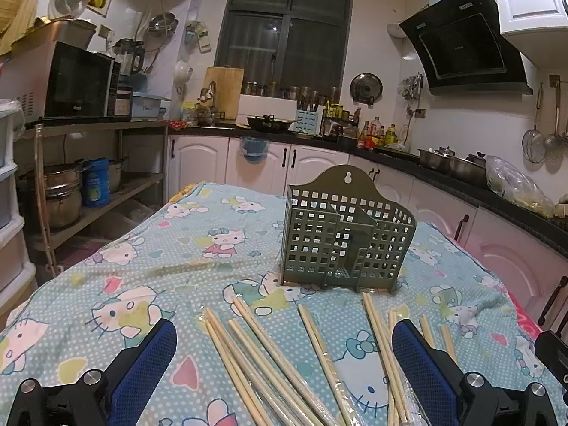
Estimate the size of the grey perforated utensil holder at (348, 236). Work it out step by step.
True size ≈ 17.4 cm
Edges: (344, 286), (355, 166)
Size in pixels = √((355 - 344)² + (286 - 166)²) = 121 px
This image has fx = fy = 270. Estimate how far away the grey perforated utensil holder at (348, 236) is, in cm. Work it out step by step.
Distance from the camera = focal length · true size / size in pixels = 270 · 17.4 / 121 = 38.8 cm
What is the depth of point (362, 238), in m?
0.338
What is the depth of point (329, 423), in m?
0.173
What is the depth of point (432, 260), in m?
0.510
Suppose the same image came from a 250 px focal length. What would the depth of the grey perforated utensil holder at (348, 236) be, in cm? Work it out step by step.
Distance from the camera = focal length · true size / size in pixels = 250 · 17.4 / 121 = 36.0 cm
